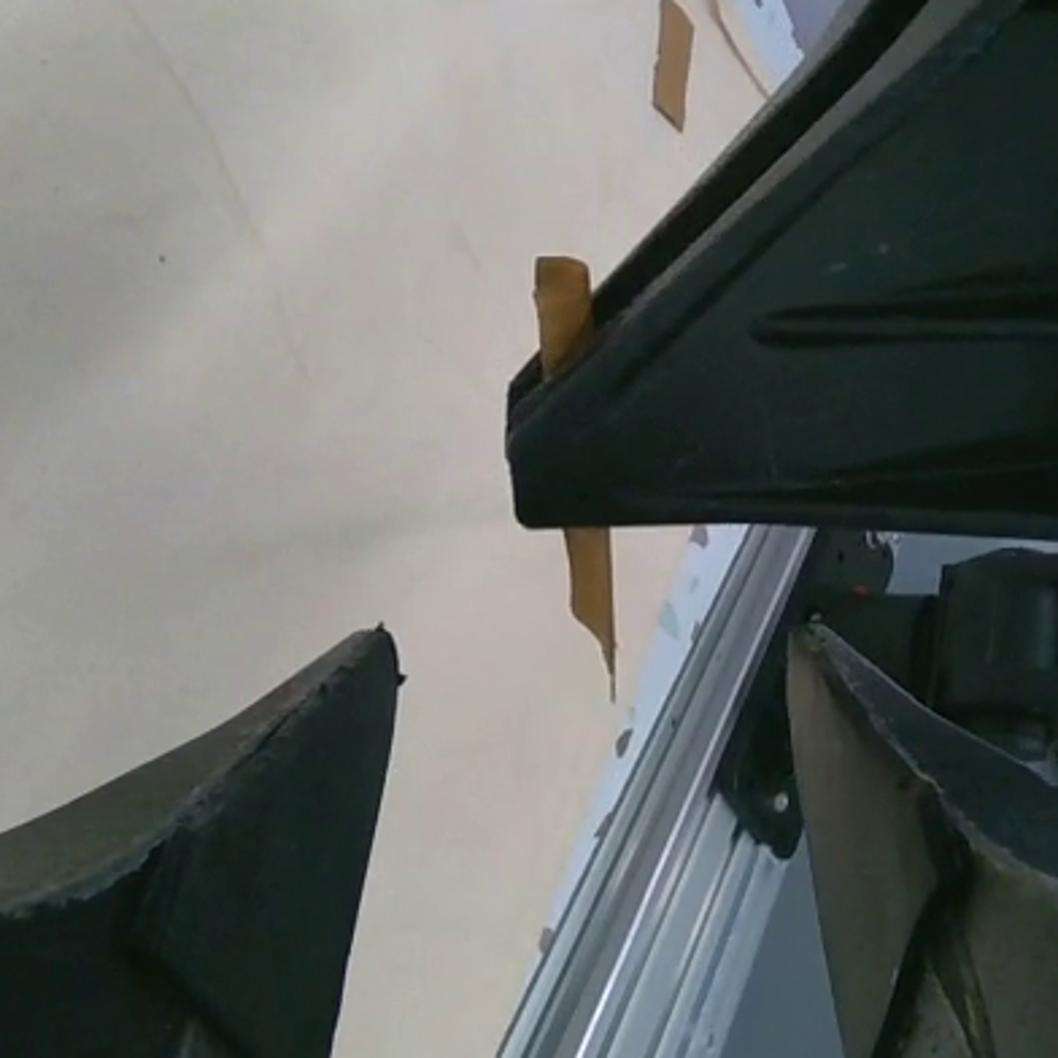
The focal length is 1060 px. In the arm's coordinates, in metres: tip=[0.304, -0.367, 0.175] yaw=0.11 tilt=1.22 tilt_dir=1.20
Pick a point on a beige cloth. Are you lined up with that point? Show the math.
Beige cloth: at (187, 128)
Going straight down, the gripper lands at: (67, 628)
Error right in the picture ≈ 0.020 m
Error up in the picture ≈ 0.132 m
Picture right, in the arm's axes = (cos(yaw), sin(yaw)) = (cos(0.11), sin(0.11)) = (0.994, 0.110)
Picture up, in the arm's axes = (-sin(yaw), cos(yaw)) = (-0.110, 0.994)
Move = error right × picture right + error up × picture up = 0.020 × (0.994, 0.110) + 0.132 × (-0.110, 0.994) = (0.005, 0.133) m
Target = tip + move = (0.304, -0.367) + (0.005, 0.133) = (0.309, -0.234) m
Distance to move = √(0.005² + 0.133²) = 0.133 m
Lined up (within 0.02 m)? 0.133 ≥ 0.02, so no
